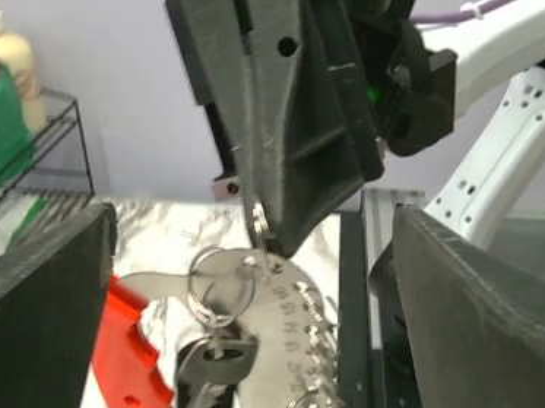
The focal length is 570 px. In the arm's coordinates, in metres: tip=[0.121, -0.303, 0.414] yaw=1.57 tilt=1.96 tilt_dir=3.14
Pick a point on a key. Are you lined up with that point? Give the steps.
Key: at (216, 364)
Going straight down, the gripper lands at: (255, 287)
Gap right in the picture: about -0.011 m
Gap up in the picture: about -0.013 m
Picture right, in the arm's axes = (cos(yaw), sin(yaw)) = (cos(1.57), sin(1.57)) = (0.001, 1.000)
Picture up, in the arm's axes = (-sin(yaw), cos(yaw)) = (-1.000, 0.001)
Move = gap right * picture right + gap up * picture up = -0.011 * (0.001, 1.000) + (-0.013) * (-1.000, 0.001) = (0.013, -0.011) m
Target = tip + move = (0.121, -0.303) + (0.013, -0.011) = (0.134, -0.314) m
Distance to move = sqrt(0.013^2 + (-0.011)^2) = 0.017 m
Lined up (within 0.02 m)? 0.017 < 0.02, so yes
